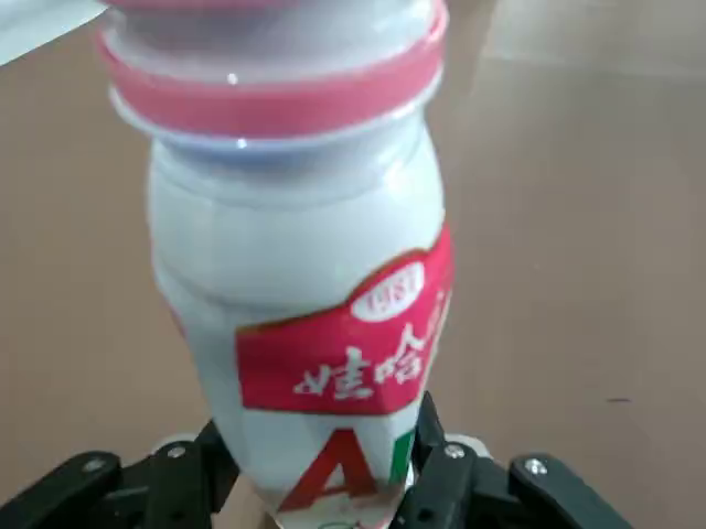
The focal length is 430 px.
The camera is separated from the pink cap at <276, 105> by 46 mm.
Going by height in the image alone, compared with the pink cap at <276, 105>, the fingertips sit lower.
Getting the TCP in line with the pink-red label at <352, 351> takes 9 mm right and 50 mm up.
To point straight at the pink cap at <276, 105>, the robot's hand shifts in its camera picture up.
